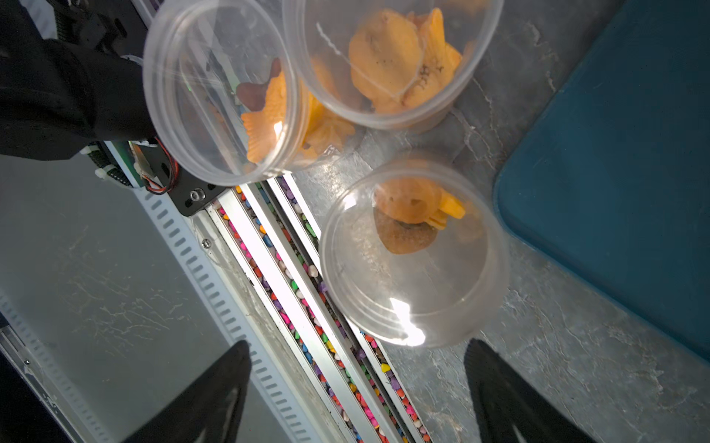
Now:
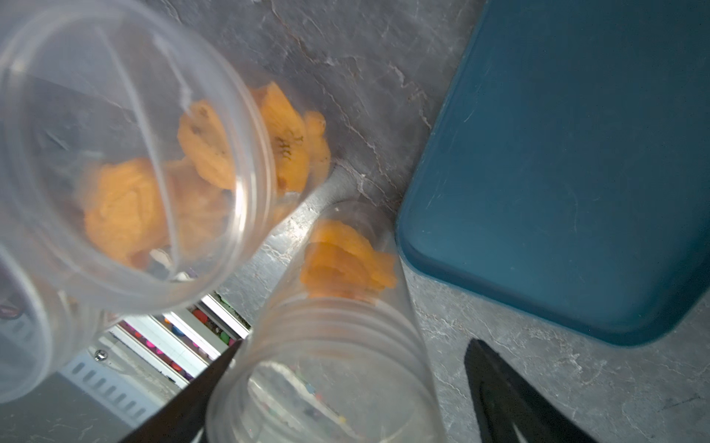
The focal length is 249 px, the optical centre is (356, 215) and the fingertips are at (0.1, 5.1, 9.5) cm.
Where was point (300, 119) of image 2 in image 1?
[447, 49]
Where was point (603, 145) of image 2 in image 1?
out of view
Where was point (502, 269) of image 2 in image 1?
[596, 252]
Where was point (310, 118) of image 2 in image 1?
[453, 51]
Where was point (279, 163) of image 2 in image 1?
[412, 88]
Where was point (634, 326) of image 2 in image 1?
out of view
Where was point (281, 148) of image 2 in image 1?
[420, 75]
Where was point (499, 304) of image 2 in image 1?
[585, 284]
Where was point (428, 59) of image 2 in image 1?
[570, 21]
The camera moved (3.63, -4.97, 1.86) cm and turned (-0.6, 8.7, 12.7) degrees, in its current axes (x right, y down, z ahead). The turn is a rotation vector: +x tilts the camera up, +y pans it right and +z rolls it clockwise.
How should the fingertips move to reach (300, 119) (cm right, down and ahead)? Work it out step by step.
Match in image 1: (447, 49)
Lens distortion: small
With the camera's turn undone = (447, 49) rotated by (0.6, -8.7, -12.7) degrees = (370, 39)
Disparity in y = 39 − 119 = -80 px
Pixels from centre = 39 − 215 = -176 px
Depth = (focal length × move down − pixels from centre × move ahead) / disparity = (249 × (-4.97) − (-176) × 1.86) / (-80) = (-1237.53 − (-327.36)) / (-80) = -910.17 / (-80) = 11.4 cm
Right of the camera ≈ -2.6 cm
Down from the camera ≈ -4.1 cm
Offset = (right, down, depth) − fingertips = (-2.6, -4.1, 11.4) − (0.1, 5.1, 9.5) = (-2.7, -9.2, 1.9) cm
Between the fingers? no
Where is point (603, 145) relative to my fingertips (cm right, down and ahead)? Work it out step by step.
Match in image 1: out of view, so can't triangulate
Estimated depth ≈ 15.9 cm
Right of the camera ≈ 15.8 cm
Down from the camera ≈ -4.2 cm
Offset = (right, down, depth) − fingertips = (15.8, -4.2, 15.9) − (0.1, 5.1, 9.5) = (15.7, -9.3, 6.4) cm
Between the fingers? no
